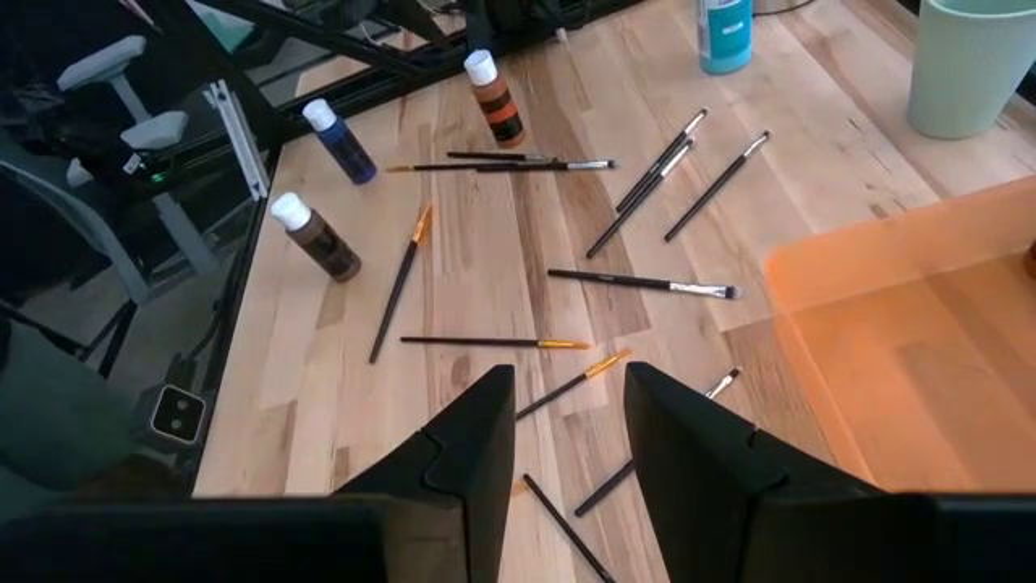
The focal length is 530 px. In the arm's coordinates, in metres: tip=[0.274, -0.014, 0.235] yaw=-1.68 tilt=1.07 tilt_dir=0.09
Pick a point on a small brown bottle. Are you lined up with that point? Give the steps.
Small brown bottle: at (311, 232)
Going straight down, the gripper lands: below the picture
Offset right in the picture ≈ -0.272 m
Offset up in the picture ≈ 0.281 m
Picture right, in the arm's axes = (cos(yaw), sin(yaw)) = (cos(-1.68), sin(-1.68)) = (-0.109, -0.994)
Picture up, in the arm's axes = (-sin(yaw), cos(yaw)) = (0.994, -0.109)
Move = offset right × picture right + offset up × picture up = -0.272 × (-0.109, -0.994) + 0.281 × (0.994, -0.109) = (0.309, 0.240) m
Target = tip + move = (0.274, -0.014) + (0.309, 0.240) = (0.583, 0.226) m
Distance to move = √(0.309² + 0.240²) = 0.391 m
Lined up (within 0.02 m)? 0.391 ≥ 0.02, so no
